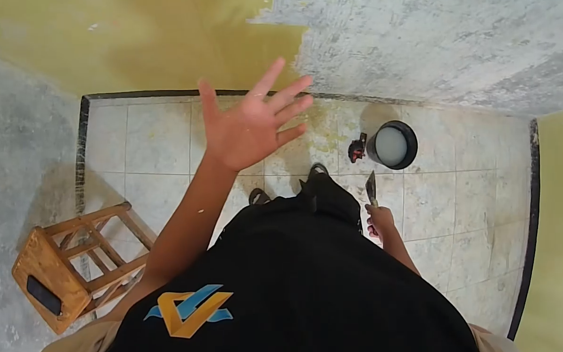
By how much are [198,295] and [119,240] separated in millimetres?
1466

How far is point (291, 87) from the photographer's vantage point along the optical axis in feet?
1.262

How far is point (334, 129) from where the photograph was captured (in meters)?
1.515

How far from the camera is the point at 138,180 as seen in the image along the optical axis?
1.479 metres

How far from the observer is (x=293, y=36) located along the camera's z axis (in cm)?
81.0

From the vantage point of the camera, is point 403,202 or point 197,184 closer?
point 197,184

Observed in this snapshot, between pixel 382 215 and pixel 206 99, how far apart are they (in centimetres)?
54.6

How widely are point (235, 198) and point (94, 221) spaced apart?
72.0 cm

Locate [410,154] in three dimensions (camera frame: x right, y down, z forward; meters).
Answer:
(0.648, -0.096, 1.346)

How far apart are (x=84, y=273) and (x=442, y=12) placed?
206.8cm

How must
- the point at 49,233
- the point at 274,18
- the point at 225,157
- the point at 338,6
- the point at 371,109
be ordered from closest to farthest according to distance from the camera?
the point at 225,157, the point at 338,6, the point at 274,18, the point at 49,233, the point at 371,109

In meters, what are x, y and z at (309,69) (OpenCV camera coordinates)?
(0.111, -0.412, 1.068)

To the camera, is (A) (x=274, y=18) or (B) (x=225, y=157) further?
(A) (x=274, y=18)

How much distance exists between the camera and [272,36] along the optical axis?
32.13 inches

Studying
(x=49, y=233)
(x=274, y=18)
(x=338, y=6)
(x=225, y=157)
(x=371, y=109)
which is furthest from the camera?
(x=371, y=109)

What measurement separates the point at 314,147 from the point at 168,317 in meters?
1.358

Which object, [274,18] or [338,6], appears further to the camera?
[274,18]

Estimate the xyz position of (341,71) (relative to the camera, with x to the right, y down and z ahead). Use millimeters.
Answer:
(244, -411, 1085)

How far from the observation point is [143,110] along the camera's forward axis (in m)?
1.458

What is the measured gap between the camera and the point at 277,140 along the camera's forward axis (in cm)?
42.1

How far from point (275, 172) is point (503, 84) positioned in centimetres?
123.9

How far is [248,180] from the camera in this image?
1.488m

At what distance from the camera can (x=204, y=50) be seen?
2.914 feet
